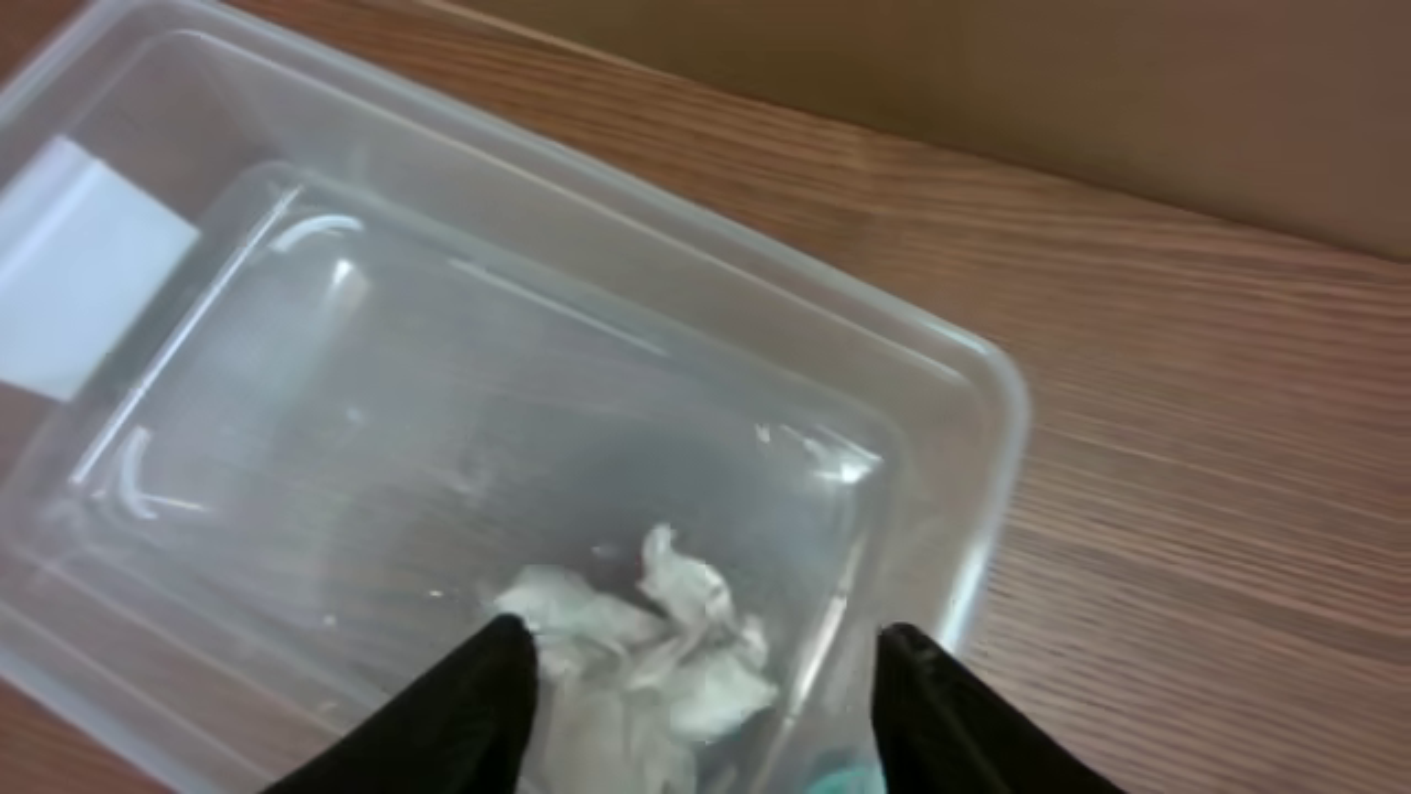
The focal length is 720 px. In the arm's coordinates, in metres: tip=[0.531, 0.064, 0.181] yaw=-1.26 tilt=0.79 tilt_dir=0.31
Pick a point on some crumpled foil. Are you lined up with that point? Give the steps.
Crumpled foil: pixel (642, 629)
Where the gripper would land if lowered vertically: (703, 647)
Error right in the image ≈ -0.023 m
Error up in the image ≈ 0.006 m
Image right, in the arm's axes = (cos(yaw), sin(yaw)) = (cos(-1.26), sin(-1.26)) = (0.306, -0.952)
Image up, in the arm's axes = (-sin(yaw), cos(yaw)) = (0.952, 0.306)
Move = error right × image right + error up × image up = -0.023 × (0.306, -0.952) + 0.006 × (0.952, 0.306) = (-0.001, 0.024) m
Target = tip + move = (0.531, 0.064) + (-0.001, 0.024) = (0.530, 0.088) m
Length of the move = √((-0.001)² + 0.024²) = 0.024 m
Lined up (within 0.02 m)? 0.024 ≥ 0.02, so no
